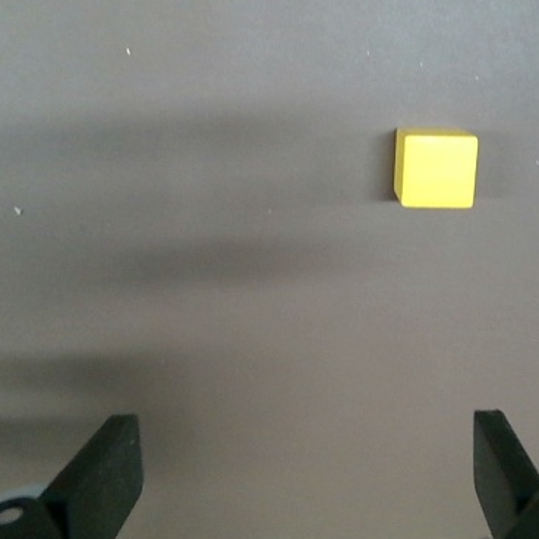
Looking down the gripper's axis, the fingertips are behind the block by 0.23 m.
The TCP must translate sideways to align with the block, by 0.08 m to the right.
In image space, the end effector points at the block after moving up.
